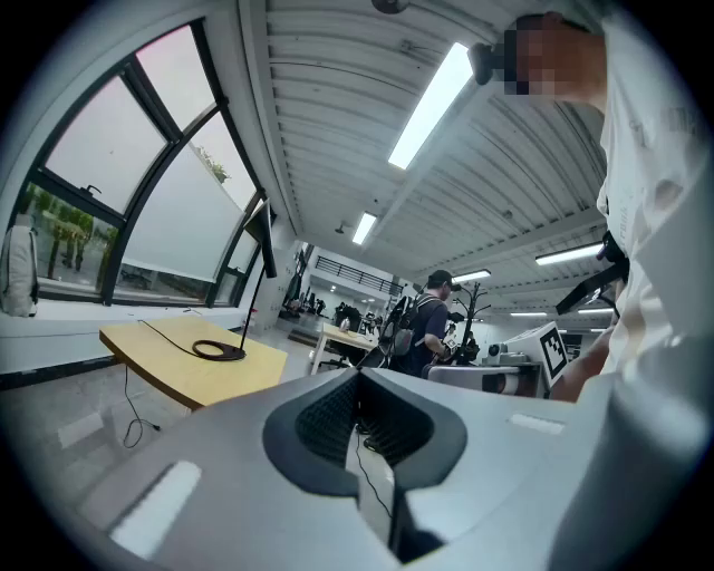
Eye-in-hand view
From where this photo was taken, how far away is point (456, 238)? Tell me briefly.
The depth is 9.0 feet.

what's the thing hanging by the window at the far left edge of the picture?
it's a light grey backpack.

Depth to the lamp near (264, 236), please. Tell me briefly.
Roughly 2.0 feet.

What's the depth of point (276, 262) in this frame? Tell me briefly.
Close to 10.9 feet.

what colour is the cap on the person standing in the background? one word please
black

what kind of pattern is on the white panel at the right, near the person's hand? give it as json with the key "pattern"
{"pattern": "black and white square marker, like a fiducial tag"}

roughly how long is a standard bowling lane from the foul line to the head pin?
it's about 18 metres, or 60 feet.

Along the camera's optical axis, how much farther is point (356, 311) than point (210, 210)? Tell me briefly.
by 5.1 feet

